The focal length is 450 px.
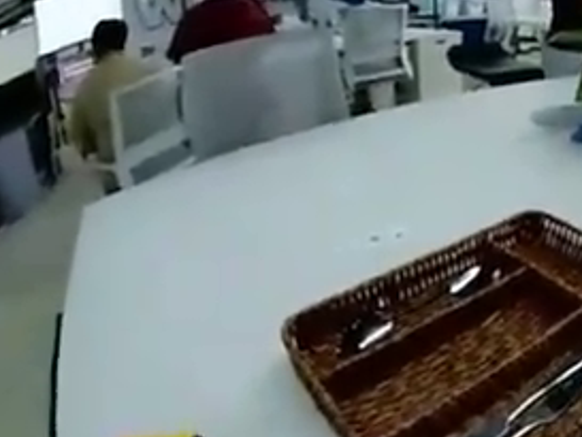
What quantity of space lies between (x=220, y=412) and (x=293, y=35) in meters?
1.061

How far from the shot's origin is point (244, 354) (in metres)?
0.477

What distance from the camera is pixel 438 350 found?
1.314 ft

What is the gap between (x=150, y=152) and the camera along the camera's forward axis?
1.970m

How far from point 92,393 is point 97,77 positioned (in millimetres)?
1903

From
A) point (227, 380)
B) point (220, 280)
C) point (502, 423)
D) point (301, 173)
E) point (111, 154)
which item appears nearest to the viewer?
point (502, 423)

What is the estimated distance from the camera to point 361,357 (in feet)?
1.245

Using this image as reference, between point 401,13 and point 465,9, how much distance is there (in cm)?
272.1

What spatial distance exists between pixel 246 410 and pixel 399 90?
2.996 m

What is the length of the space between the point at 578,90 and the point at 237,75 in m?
0.871

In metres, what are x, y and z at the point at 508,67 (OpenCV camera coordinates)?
(0.943, -0.706, 1.783)

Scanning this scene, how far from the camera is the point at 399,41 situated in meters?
2.713

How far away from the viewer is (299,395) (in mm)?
410

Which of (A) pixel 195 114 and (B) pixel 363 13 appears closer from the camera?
(A) pixel 195 114

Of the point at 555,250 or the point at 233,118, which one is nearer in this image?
the point at 555,250

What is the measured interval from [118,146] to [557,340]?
1835 millimetres

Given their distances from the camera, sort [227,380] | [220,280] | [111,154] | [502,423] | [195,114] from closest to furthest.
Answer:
[502,423] < [227,380] < [220,280] < [195,114] < [111,154]

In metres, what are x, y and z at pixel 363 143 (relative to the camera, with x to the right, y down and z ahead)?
(0.155, -0.162, 0.964)

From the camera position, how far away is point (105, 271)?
71.5 centimetres

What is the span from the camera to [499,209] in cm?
61.6

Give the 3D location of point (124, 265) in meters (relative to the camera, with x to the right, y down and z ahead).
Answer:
(-0.285, 0.073, 0.718)

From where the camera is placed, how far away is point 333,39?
1.234 meters

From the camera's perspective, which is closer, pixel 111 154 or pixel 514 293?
pixel 514 293
